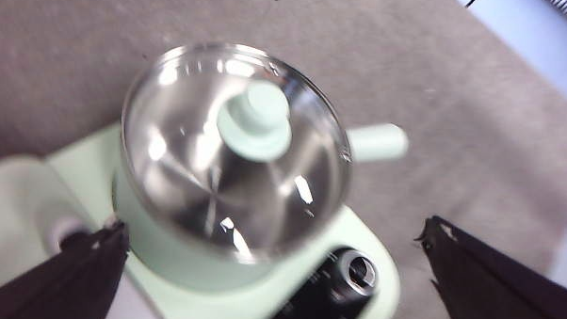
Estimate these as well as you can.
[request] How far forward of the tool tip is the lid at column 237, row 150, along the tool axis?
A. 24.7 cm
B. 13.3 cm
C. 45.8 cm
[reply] B
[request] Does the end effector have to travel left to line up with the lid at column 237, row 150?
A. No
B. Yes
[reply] B
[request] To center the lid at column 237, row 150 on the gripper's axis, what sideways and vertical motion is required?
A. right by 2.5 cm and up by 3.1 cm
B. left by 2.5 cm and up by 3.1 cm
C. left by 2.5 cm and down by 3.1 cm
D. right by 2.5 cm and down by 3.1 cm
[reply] C
